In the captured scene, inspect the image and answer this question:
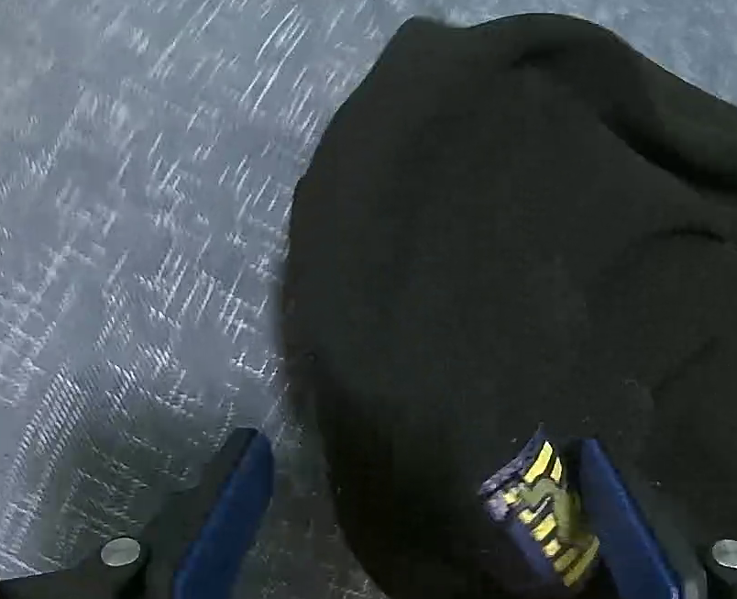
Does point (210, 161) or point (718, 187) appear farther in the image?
point (718, 187)

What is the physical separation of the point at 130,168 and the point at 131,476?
0.088 metres

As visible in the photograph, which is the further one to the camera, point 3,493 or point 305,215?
point 305,215

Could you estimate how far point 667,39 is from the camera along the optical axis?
0.298 m

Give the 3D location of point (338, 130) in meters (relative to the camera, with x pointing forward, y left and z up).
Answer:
(0.167, 0.010, 0.052)

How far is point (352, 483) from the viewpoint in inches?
5.62

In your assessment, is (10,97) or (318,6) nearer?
(10,97)

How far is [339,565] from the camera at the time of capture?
0.148m

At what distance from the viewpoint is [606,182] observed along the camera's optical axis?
0.615 feet

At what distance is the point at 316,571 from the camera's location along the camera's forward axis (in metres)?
0.145

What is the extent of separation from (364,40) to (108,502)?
183 millimetres

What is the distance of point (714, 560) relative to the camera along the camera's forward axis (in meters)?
0.068

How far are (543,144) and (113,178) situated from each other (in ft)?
0.471

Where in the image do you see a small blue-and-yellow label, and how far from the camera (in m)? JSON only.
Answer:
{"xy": [543, 515], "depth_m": 0.119}

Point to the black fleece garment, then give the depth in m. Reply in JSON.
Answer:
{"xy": [588, 285], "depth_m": 0.174}

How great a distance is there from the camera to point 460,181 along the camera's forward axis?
6.77 inches

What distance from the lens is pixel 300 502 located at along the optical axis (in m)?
0.149

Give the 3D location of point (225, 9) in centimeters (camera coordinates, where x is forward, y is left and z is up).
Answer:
(18.3, 5.6, 10.6)

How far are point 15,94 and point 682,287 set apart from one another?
239 mm
